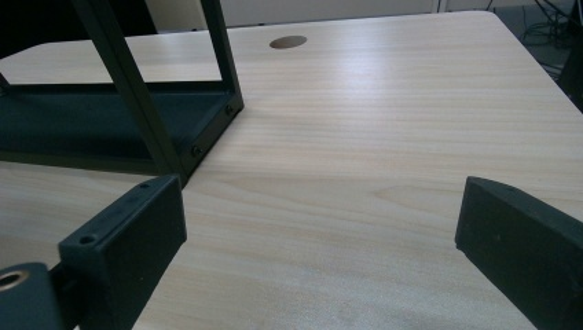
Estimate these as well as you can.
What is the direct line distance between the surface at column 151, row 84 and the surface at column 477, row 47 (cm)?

About 18.8cm.

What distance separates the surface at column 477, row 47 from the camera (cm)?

About 17.5cm.

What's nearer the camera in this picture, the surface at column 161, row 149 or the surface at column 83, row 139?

The surface at column 161, row 149.

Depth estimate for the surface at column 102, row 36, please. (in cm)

About 7.5cm.

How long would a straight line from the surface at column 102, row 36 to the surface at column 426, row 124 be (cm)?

About 11.6cm.

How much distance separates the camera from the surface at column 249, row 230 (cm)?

About 9.3cm.

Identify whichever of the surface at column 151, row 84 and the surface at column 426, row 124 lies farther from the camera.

The surface at column 151, row 84.

